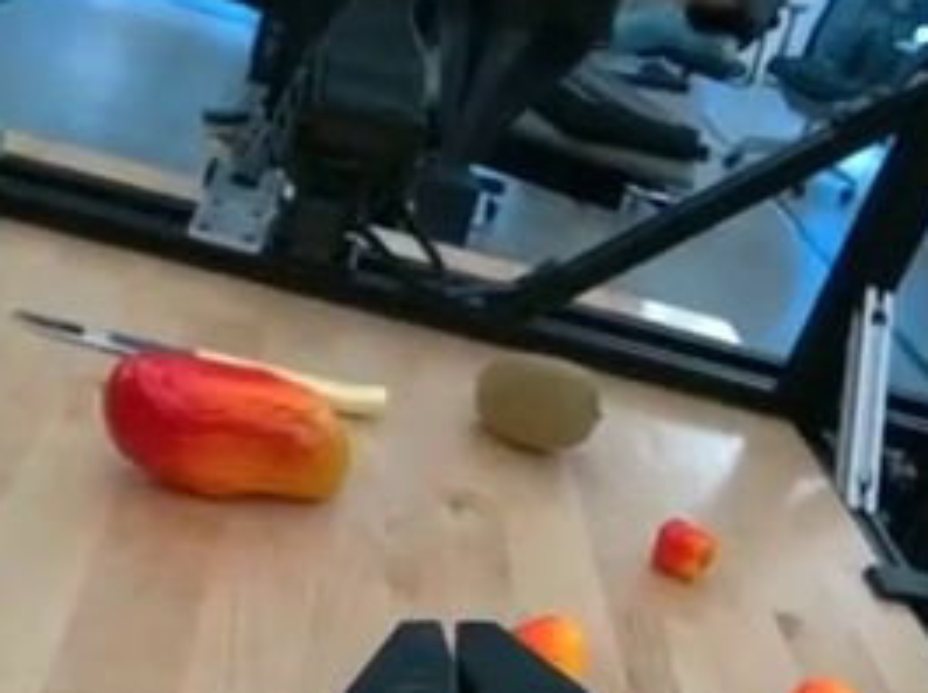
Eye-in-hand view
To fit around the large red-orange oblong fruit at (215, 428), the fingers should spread 5.9 cm.
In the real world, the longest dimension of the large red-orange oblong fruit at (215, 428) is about 11.5 cm.
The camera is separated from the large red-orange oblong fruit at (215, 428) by 50.3 cm.
